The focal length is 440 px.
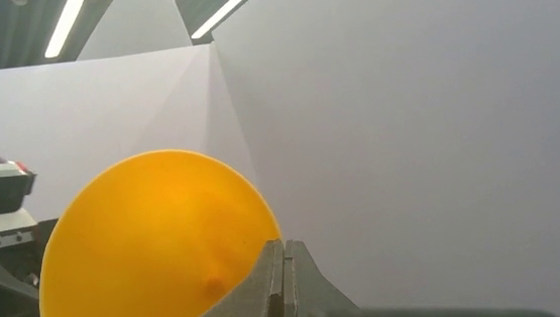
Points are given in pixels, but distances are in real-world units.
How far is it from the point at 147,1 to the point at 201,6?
5.849 ft

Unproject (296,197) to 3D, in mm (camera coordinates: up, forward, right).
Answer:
(-91, 1002, 37)

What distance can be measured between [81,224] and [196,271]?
0.145ft

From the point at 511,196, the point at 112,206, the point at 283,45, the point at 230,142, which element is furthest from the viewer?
the point at 230,142

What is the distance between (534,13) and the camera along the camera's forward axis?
0.544 m

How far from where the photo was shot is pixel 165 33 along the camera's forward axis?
3.432ft

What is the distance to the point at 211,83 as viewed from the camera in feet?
3.511

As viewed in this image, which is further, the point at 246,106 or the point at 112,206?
the point at 246,106

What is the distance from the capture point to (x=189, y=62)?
1048 millimetres

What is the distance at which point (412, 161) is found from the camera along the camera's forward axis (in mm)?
736

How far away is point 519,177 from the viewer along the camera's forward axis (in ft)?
1.970

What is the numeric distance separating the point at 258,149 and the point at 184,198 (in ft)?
3.002

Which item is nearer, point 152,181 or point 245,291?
point 245,291

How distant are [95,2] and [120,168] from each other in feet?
10.170

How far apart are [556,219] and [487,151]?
0.424ft

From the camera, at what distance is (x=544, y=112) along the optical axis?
1.835ft

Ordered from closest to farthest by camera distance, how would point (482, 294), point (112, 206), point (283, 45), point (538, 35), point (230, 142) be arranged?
point (112, 206), point (538, 35), point (482, 294), point (283, 45), point (230, 142)

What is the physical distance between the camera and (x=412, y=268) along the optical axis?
78.5 cm

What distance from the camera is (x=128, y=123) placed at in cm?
94.6

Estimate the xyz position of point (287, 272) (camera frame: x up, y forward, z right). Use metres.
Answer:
(-0.028, 0.107, 0.002)

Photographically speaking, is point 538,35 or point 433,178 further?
point 433,178

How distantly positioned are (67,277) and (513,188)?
0.614 m

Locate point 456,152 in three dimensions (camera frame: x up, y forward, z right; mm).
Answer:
(8, 669, 272)
